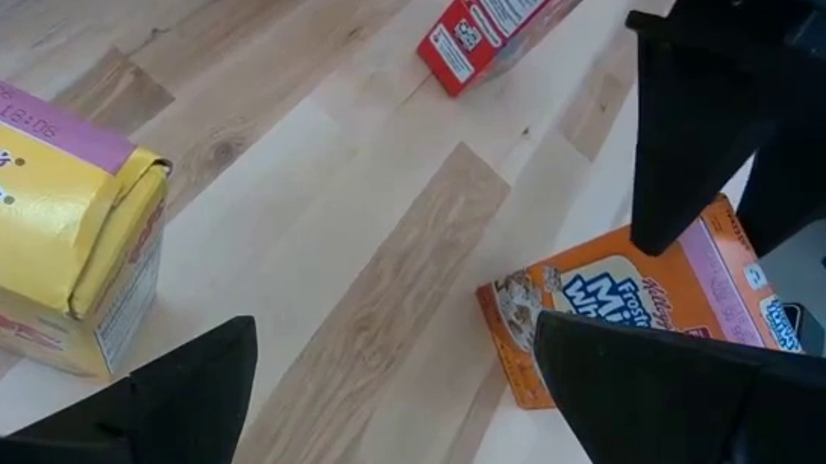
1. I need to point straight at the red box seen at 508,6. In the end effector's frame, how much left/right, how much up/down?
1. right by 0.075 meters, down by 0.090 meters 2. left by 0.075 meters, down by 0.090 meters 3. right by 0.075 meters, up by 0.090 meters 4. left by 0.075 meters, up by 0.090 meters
3. right by 0.075 meters, up by 0.090 meters
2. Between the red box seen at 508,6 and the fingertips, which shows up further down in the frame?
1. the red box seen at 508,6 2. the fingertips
2. the fingertips
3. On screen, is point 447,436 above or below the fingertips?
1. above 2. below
2. below
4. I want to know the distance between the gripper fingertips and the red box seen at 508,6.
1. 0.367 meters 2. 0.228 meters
2. 0.228 meters
